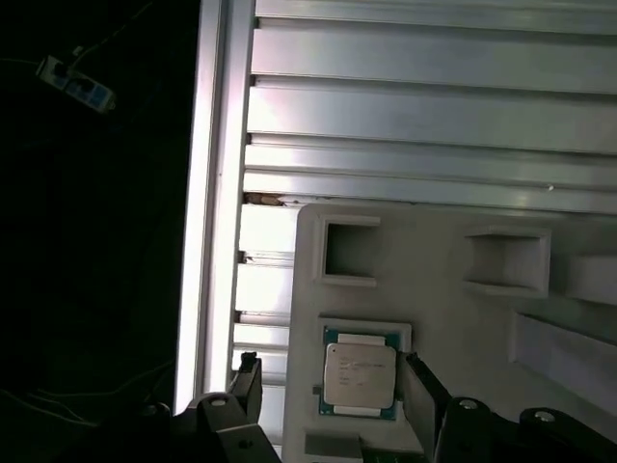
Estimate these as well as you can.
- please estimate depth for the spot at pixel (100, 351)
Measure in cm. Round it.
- 109 cm from the camera.
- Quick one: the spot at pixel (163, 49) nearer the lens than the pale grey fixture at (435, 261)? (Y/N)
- N.
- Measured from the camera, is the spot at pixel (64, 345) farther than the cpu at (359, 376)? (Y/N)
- Y.
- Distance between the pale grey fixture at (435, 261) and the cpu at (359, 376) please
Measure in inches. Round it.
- approx 3 in
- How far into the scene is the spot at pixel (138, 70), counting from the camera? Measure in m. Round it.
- Close to 1.10 m.
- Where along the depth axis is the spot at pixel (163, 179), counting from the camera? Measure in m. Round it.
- The spot at pixel (163, 179) sits about 1.09 m away.
